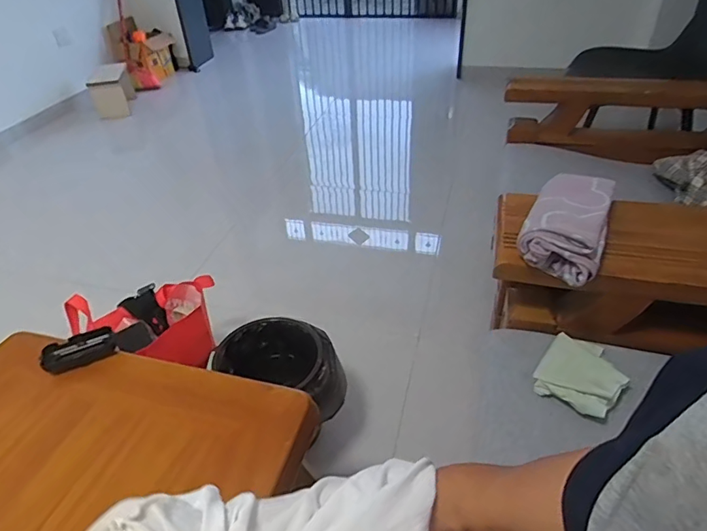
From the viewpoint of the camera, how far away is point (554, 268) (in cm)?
70.5

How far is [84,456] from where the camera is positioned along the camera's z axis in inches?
26.41

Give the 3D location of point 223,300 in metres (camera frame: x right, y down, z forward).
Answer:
(-0.406, 0.109, 1.518)

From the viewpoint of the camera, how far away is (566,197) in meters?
0.789

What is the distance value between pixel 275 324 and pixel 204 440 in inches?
17.49

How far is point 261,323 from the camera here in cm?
111.0

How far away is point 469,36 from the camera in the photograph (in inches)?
97.37

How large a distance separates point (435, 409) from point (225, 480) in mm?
540

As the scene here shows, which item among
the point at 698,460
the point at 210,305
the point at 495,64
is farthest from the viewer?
the point at 495,64

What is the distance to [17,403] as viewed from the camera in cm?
72.8

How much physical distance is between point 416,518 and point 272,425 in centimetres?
36.5

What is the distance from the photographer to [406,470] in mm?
391

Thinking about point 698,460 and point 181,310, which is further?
point 181,310

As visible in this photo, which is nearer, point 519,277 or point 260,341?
point 519,277

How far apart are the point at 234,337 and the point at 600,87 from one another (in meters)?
1.060

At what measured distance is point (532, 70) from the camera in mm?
2379

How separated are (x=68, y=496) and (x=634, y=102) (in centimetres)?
141.2

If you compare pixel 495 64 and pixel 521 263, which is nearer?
pixel 521 263

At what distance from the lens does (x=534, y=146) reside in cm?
132.5

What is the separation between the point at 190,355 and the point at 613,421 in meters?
0.819

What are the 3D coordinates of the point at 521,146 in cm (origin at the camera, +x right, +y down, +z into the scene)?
(46.2, -32.8, 134.3)

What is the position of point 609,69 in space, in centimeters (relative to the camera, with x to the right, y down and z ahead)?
(84.8, -64.9, 161.6)

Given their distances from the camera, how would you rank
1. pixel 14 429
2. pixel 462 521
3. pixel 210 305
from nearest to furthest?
pixel 462 521
pixel 14 429
pixel 210 305
